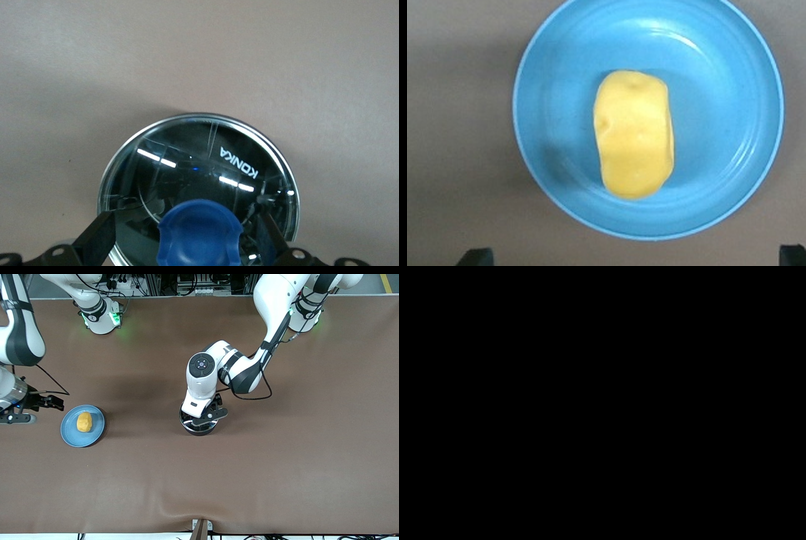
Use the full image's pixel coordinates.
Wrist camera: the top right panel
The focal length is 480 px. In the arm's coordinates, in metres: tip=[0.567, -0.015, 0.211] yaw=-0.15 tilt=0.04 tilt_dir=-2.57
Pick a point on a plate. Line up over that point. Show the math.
Plate: pixel (741, 91)
Going straight down, the gripper lands at: (658, 133)
Offset right in the picture ≈ 0.060 m
Offset up in the picture ≈ 0.021 m
Picture right, in the arm's axes = (cos(yaw), sin(yaw)) = (cos(-0.15), sin(-0.15)) = (0.989, -0.149)
Picture up, in the arm's axes = (-sin(yaw), cos(yaw)) = (0.149, 0.989)
Move = offset right × picture right + offset up × picture up = 0.060 × (0.989, -0.149) + 0.021 × (0.149, 0.989) = (0.062, 0.012) m
Goal = tip + move = (0.567, -0.015) + (0.062, 0.012) = (0.629, -0.003) m
Distance to move = √(0.062² + 0.012²) = 0.063 m
Lined up before the move (within 0.02 m)? 0.063 ≥ 0.02, so no
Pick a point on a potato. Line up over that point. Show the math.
Potato: pixel (634, 131)
Going straight down, the gripper lands at: (658, 133)
Offset right in the picture ≈ -0.017 m
Offset up in the picture ≈ 0.003 m
Picture right, in the arm's axes = (cos(yaw), sin(yaw)) = (cos(-0.15), sin(-0.15)) = (0.989, -0.149)
Picture up, in the arm's axes = (-sin(yaw), cos(yaw)) = (0.149, 0.989)
Move = offset right × picture right + offset up × picture up = -0.017 × (0.989, -0.149) + 0.003 × (0.149, 0.989) = (-0.016, 0.005) m
Goal = tip + move = (0.567, -0.015) + (-0.016, 0.005) = (0.551, -0.010) m
Distance to move = √((-0.016)² + 0.005²) = 0.017 m
Lined up before the move (within 0.02 m)? 0.017 < 0.02, so yes
